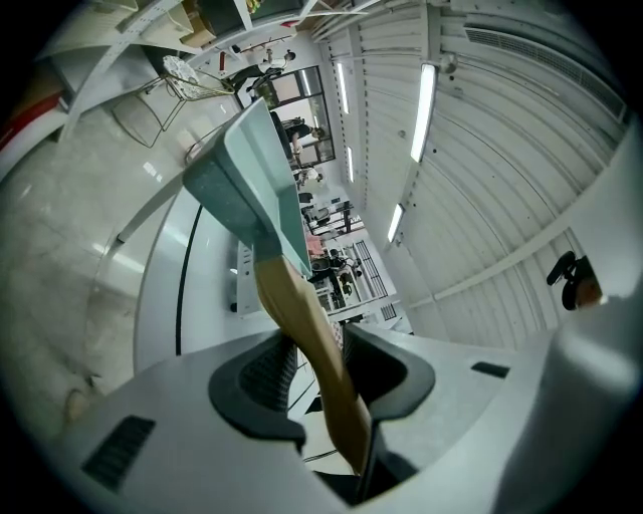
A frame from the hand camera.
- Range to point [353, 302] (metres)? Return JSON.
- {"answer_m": 3.64}
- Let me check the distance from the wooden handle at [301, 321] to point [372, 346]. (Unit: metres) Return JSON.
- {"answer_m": 0.04}
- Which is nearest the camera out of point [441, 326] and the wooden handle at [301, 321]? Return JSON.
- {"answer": "wooden handle at [301, 321]"}
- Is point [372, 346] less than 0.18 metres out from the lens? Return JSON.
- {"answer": true}
